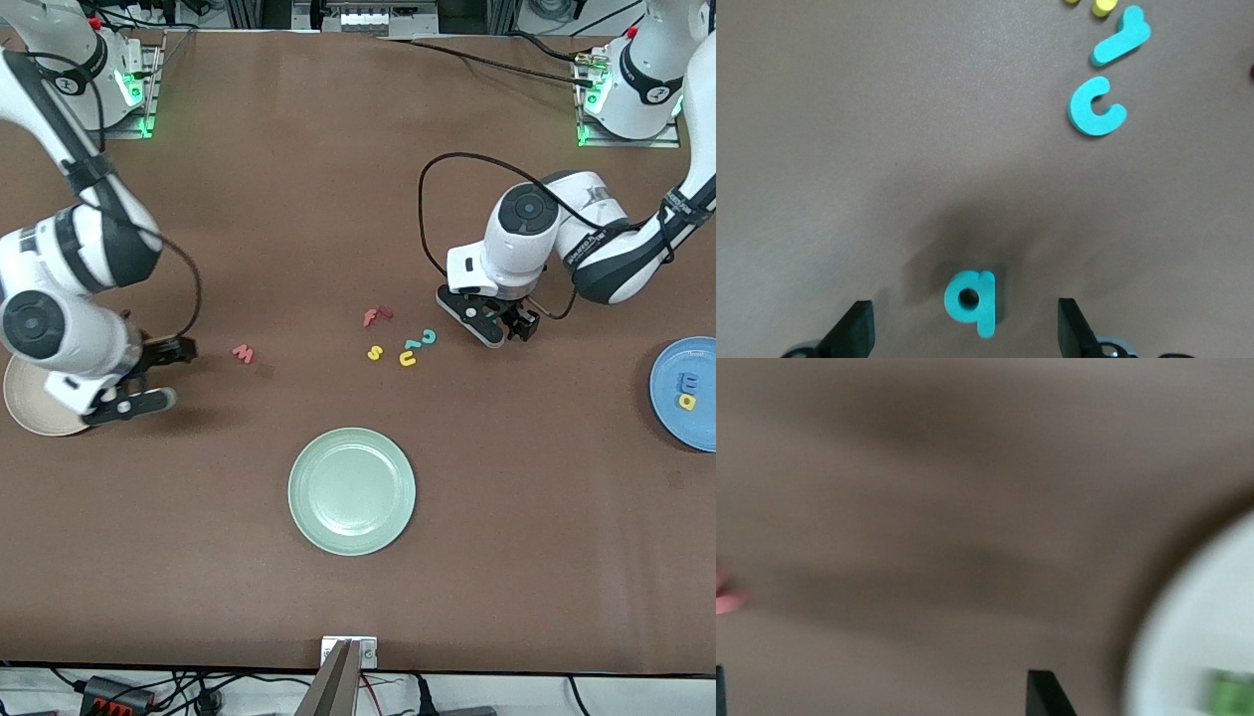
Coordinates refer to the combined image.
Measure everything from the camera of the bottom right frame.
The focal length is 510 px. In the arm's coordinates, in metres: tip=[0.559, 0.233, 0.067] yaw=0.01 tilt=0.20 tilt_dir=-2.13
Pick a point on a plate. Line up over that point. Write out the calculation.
Plate: at (1241, 611)
Where the gripper would land: (905, 581)
Error right in the picture ≈ 0.143 m
Error up in the picture ≈ -0.006 m
Picture right, in the arm's axes = (cos(yaw), sin(yaw)) = (cos(0.01), sin(0.01)) = (1.000, 0.010)
Picture up, in the arm's axes = (-sin(yaw), cos(yaw)) = (-0.010, 1.000)
Move = error right × picture right + error up × picture up = 0.143 × (1.000, 0.010) + (-0.006) × (-0.010, 1.000) = (0.143, -0.005) m
Target = tip + move = (0.559, 0.233) + (0.143, -0.005) = (0.702, 0.228) m
Length of the move = √(0.143² + (-0.005)²) = 0.143 m
Lined up to begin with (within 0.02 m)? 0.143 ≥ 0.02, so no
